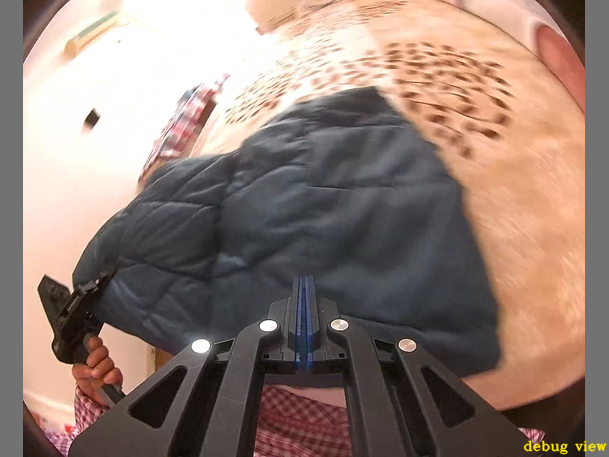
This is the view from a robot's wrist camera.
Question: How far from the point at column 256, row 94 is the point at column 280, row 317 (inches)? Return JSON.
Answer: {"answer_in": 28}

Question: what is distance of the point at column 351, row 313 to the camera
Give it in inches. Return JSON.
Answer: {"answer_in": 7}

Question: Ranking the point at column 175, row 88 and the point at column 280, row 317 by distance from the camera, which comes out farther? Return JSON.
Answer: {"answer": "point at column 175, row 88"}

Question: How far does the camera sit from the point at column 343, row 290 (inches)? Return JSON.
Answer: {"answer_in": 7}

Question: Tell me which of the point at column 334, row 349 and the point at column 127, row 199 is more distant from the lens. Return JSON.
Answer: {"answer": "point at column 127, row 199"}

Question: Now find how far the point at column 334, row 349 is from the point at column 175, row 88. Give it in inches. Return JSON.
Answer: {"answer_in": 105}

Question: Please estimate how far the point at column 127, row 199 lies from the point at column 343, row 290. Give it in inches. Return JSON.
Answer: {"answer_in": 75}

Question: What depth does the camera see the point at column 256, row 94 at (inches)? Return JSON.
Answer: {"answer_in": 23}

